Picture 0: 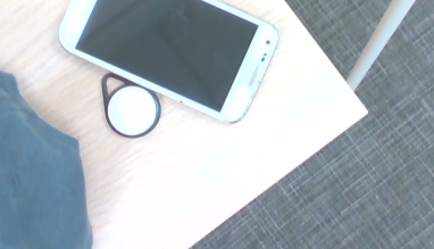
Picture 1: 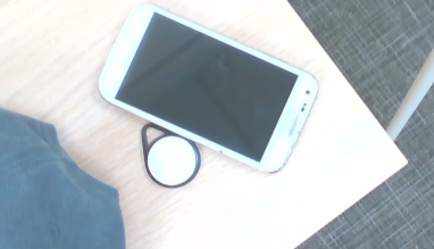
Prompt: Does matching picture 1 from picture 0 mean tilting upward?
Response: Yes

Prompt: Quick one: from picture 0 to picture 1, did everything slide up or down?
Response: Down

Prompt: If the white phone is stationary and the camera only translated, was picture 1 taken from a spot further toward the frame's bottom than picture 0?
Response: No

